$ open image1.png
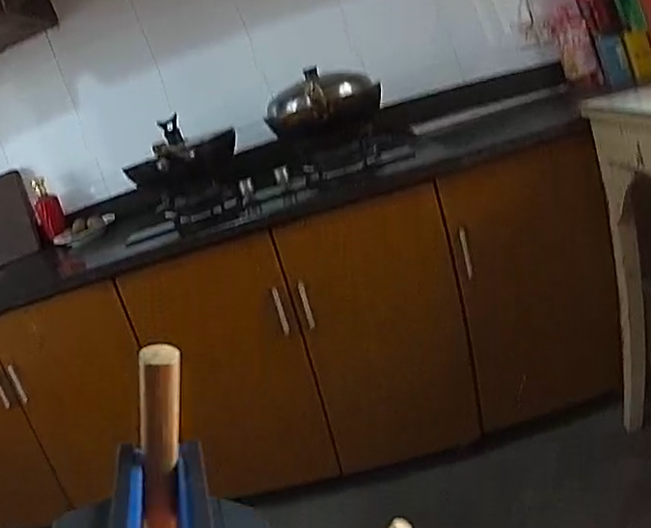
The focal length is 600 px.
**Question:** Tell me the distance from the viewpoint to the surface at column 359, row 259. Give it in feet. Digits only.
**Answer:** 4.3

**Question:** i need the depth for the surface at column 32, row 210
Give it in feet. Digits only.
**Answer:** 5.7

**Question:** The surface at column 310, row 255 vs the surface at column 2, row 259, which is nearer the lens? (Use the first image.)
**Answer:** surface at column 310, row 255

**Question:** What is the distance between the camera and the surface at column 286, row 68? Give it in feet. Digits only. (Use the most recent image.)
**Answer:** 5.7

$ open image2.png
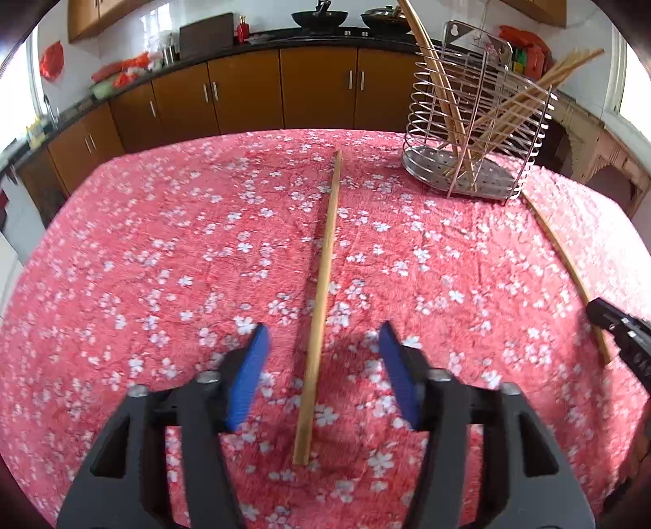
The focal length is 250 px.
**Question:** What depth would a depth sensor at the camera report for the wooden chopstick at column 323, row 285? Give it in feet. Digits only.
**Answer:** 0.5

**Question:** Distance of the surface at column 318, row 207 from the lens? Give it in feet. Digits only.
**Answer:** 0.6

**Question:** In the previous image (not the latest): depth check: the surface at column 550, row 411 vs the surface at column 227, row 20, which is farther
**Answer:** surface at column 227, row 20

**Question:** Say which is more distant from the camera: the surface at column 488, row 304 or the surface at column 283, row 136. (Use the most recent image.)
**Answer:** surface at column 283, row 136

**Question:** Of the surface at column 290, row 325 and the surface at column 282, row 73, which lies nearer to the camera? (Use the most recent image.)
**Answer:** surface at column 290, row 325

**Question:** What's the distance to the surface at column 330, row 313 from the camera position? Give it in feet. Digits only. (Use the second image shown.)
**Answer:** 0.4

